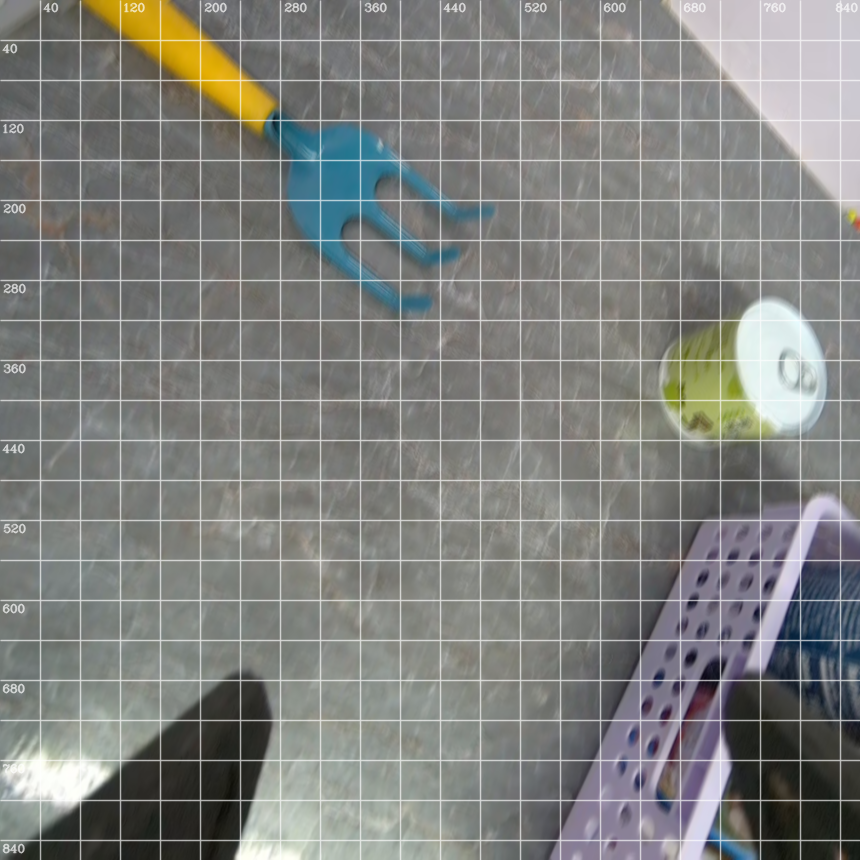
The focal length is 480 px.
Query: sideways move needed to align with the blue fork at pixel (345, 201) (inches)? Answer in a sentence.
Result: The lateral shift required before the jaws line up with the blue fork at pixel (345, 201) is 2.9 inches to the left.
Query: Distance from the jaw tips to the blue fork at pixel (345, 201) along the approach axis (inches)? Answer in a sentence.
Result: The forward offset of the blue fork at pixel (345, 201) from the gripper's fingertips along the tool axis is 8.3 inches.
